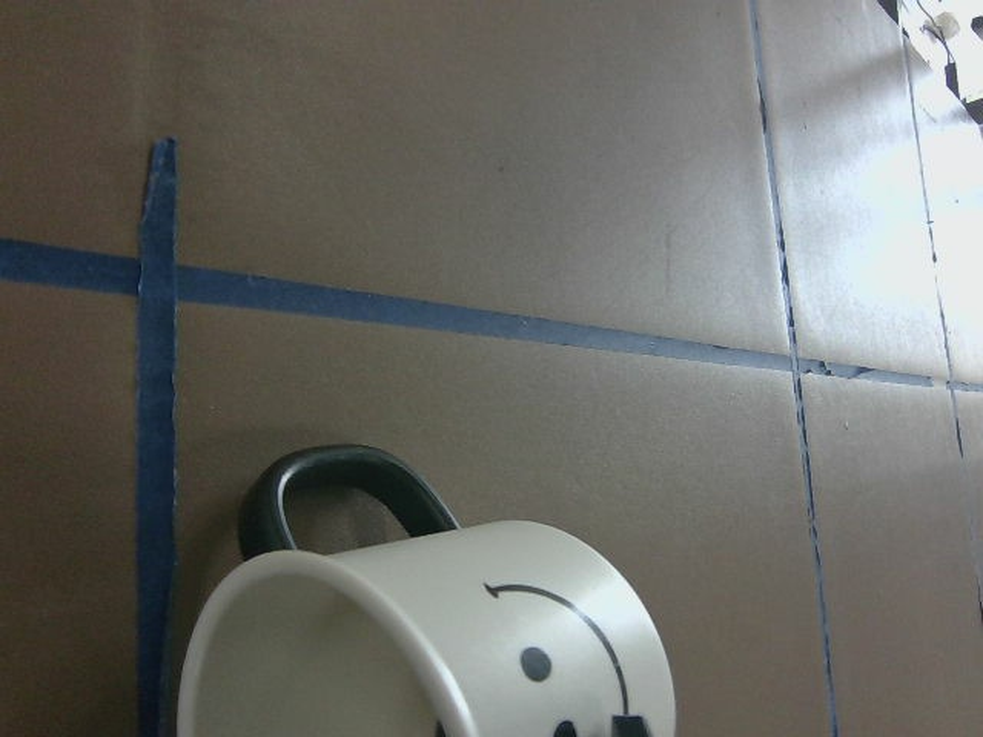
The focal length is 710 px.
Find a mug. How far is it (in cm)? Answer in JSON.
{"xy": [486, 630], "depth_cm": 14.0}
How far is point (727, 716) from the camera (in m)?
0.35
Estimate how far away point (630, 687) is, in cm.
16.4
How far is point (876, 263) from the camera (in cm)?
59.9
